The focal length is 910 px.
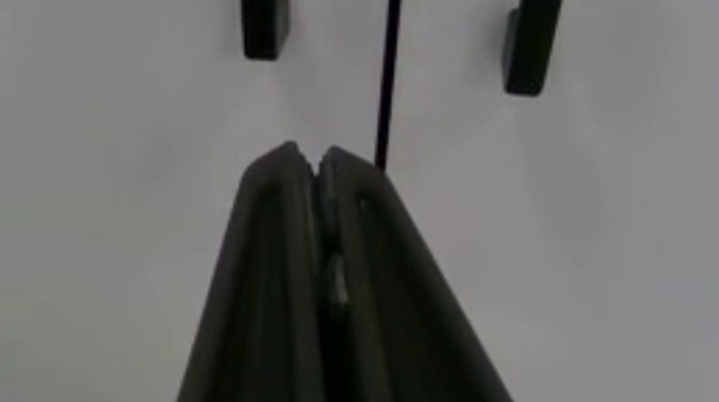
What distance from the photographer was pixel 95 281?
35.2cm

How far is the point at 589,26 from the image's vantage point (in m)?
0.255

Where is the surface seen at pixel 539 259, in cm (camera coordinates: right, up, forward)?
(5.9, -1.9, 31.2)

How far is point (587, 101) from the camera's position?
0.271 m

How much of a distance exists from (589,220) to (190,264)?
145 millimetres

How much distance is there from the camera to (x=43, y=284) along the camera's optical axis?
35.7cm

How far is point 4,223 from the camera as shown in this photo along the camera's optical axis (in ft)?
1.104

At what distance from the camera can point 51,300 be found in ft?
1.194

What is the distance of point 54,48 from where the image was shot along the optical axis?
0.916ft

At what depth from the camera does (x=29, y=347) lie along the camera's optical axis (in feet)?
1.273

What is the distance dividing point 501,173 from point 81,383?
224mm

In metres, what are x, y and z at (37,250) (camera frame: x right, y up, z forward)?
(-0.128, -0.020, 0.345)

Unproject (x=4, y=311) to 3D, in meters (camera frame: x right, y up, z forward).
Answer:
(-0.153, -0.048, 0.374)

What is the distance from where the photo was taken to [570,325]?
331 mm
